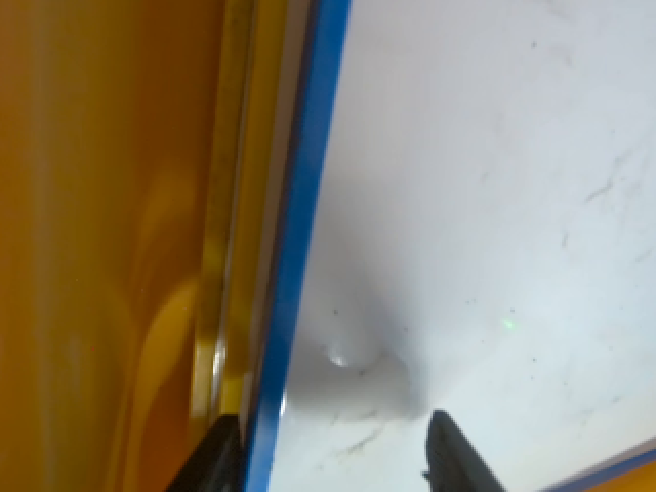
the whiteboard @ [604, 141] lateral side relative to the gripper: Right
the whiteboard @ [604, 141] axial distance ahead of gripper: 2.9 centimeters
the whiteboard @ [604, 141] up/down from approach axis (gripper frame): Up: 6.0 centimeters
